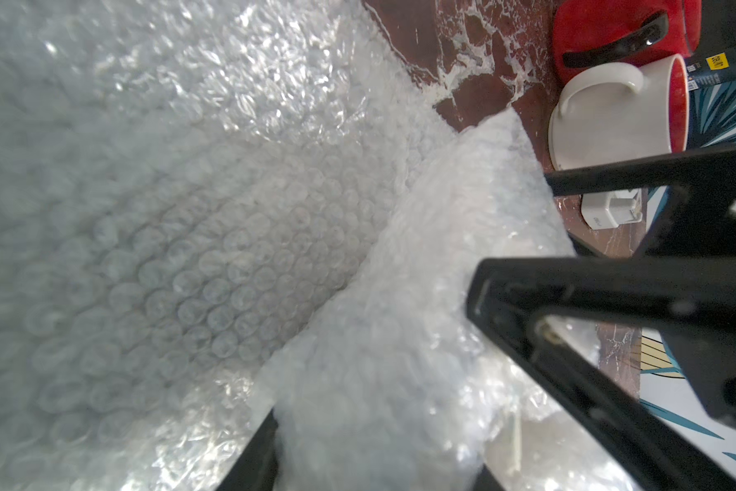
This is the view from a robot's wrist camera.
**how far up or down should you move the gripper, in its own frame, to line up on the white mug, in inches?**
up by 3.0 inches

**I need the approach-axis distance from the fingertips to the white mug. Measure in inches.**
7.3 inches

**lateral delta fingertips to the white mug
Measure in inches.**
right by 8.6 inches

